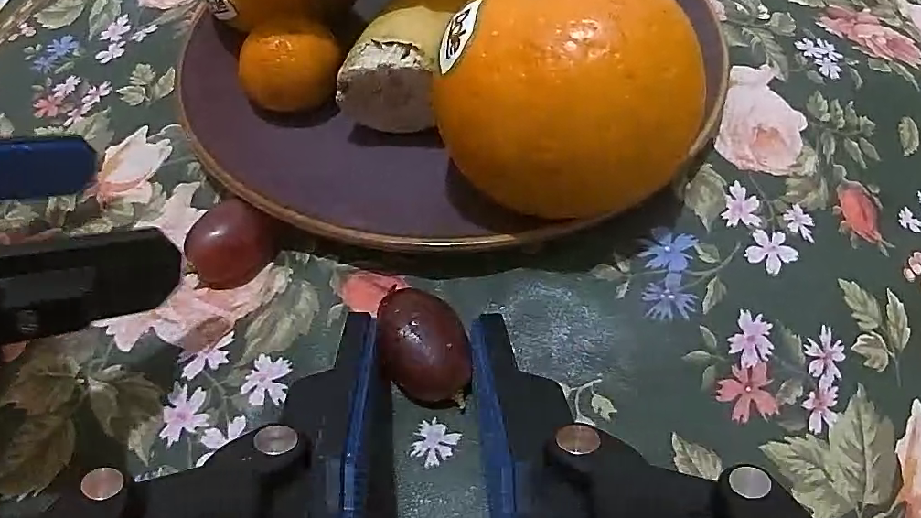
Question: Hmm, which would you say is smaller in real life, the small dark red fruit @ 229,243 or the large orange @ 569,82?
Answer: small dark red fruit

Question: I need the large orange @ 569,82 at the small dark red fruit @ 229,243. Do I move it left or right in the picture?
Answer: left

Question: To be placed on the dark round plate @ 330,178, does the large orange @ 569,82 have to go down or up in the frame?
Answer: down

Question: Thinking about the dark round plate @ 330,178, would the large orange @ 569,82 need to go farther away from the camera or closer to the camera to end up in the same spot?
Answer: farther

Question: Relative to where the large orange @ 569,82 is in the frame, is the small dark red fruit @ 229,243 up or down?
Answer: down

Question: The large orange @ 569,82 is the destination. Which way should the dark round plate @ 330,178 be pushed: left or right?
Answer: right

